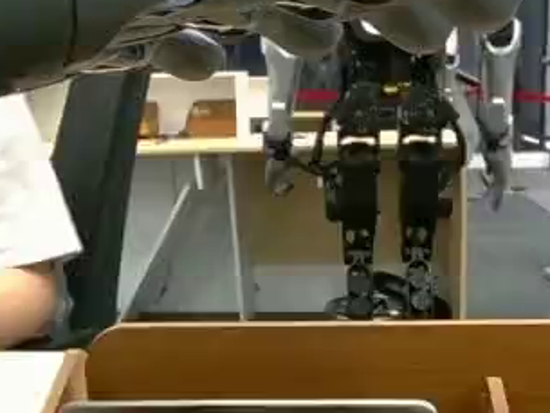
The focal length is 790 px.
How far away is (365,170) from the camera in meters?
2.141

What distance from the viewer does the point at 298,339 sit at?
18.6 cm

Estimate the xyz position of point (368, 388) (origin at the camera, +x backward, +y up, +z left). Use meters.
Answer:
(-0.187, -0.044, -0.023)

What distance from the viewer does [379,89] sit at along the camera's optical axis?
212.1 cm

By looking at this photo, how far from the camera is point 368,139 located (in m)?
2.130

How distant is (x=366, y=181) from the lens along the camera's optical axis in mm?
2162

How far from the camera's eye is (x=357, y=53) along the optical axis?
212.4 cm

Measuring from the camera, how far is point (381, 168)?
2293 mm

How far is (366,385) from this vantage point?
0.187 metres

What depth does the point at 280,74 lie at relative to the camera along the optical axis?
81.90 inches
